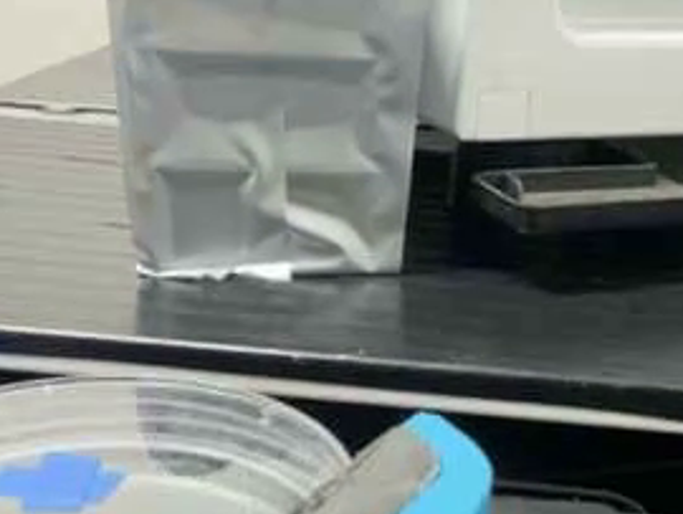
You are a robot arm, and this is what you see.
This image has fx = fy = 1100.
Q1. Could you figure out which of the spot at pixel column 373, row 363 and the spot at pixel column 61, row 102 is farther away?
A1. spot at pixel column 61, row 102

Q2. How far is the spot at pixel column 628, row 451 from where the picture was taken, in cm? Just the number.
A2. 29.1

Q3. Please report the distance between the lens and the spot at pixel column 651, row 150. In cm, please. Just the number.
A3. 41.6

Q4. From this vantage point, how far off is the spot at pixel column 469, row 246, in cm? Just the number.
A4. 39.3

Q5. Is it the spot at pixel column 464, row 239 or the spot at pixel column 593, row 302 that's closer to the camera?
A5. spot at pixel column 593, row 302

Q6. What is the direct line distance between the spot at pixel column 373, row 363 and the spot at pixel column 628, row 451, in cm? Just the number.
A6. 7.4

